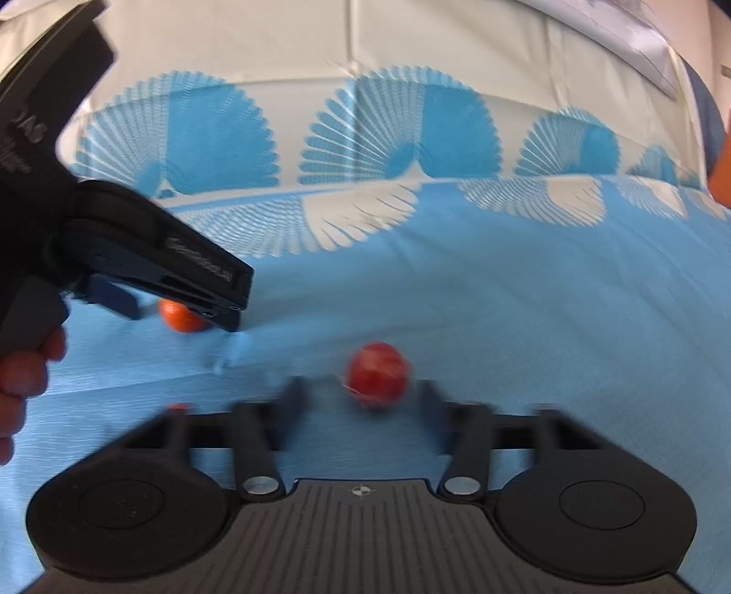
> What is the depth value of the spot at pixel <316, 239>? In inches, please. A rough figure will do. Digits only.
11
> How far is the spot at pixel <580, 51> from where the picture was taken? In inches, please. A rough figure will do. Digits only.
14
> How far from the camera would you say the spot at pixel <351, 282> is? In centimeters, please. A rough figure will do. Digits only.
23
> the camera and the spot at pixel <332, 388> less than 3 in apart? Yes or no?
no
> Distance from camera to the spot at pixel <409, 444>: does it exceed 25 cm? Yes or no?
no
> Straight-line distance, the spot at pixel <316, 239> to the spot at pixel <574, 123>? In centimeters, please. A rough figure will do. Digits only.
46
